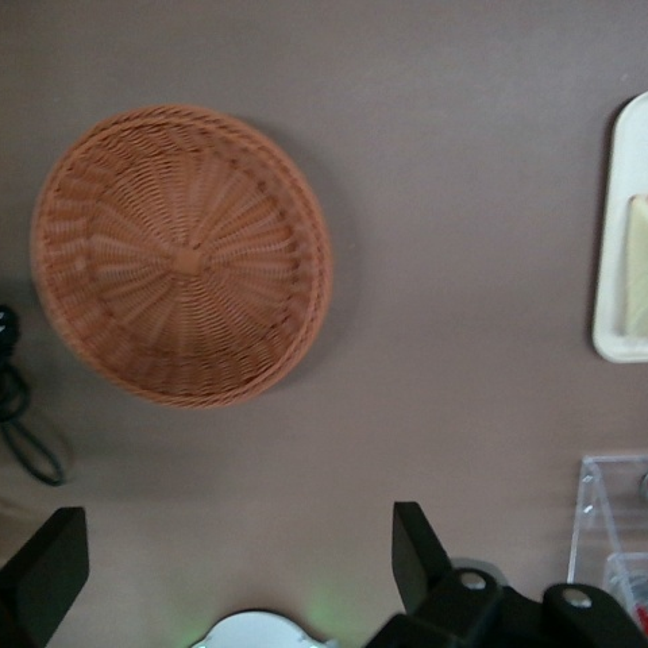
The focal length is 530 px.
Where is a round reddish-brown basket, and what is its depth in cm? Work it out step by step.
Pixel: (184, 257)
Opposite edges: (45, 186), (320, 324)
Apparent span = sqrt((320 - 45)**2 + (324 - 186)**2) = 308 px
Actual span ~ 28.8 cm
Depth = focal length * actual span / apparent span = 530 * 28.8 / 308 = 49.6 cm
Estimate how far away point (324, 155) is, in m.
0.515
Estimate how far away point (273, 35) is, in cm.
48.6
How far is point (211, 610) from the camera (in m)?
0.697
